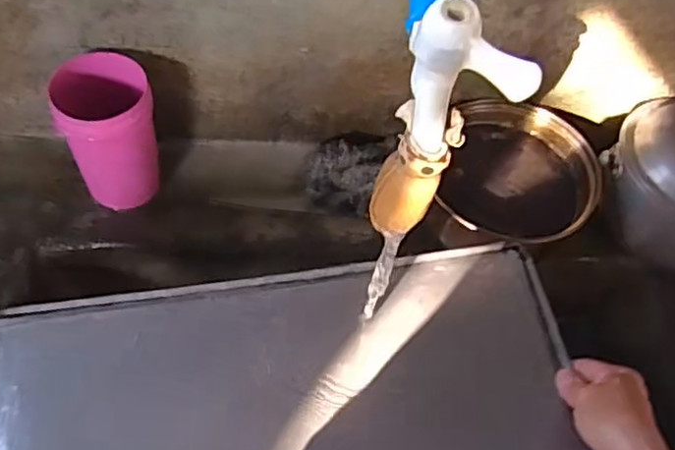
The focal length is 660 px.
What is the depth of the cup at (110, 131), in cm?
64.9
